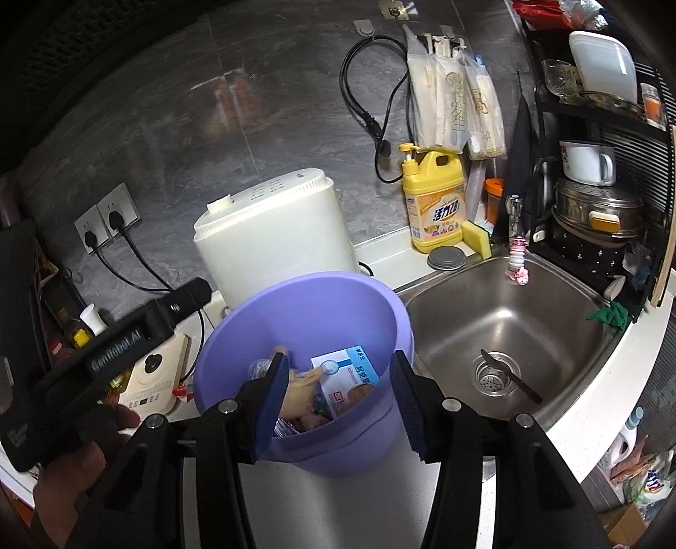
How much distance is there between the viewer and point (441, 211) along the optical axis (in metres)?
0.50

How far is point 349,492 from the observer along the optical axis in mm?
222

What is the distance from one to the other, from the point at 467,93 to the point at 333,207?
415mm

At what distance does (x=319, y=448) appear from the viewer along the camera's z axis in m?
0.13

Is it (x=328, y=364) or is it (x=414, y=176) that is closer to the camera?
(x=328, y=364)

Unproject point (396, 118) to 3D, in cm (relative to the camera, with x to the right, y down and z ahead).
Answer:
(12.3, -35.8, 45.0)

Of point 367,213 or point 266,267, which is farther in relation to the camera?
point 367,213

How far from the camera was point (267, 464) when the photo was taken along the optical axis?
271mm

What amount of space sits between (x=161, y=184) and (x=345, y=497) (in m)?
0.58

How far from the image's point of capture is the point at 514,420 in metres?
0.06

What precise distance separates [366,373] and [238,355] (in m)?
0.14

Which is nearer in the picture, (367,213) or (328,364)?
(328,364)

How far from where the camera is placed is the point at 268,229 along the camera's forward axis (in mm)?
274

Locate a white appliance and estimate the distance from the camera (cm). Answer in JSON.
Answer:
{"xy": [274, 236], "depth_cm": 28.0}

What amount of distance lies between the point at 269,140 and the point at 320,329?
0.36 m

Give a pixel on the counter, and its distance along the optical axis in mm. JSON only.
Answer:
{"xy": [346, 498], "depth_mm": 216}

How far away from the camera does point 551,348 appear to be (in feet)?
1.34

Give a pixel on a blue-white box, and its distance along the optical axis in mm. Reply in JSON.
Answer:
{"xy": [344, 379], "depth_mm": 271}

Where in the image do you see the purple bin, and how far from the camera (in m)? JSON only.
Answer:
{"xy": [295, 322], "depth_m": 0.300}

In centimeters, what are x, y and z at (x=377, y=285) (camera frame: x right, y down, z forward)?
(3.6, -0.4, 23.7)

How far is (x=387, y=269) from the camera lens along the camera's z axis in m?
0.55
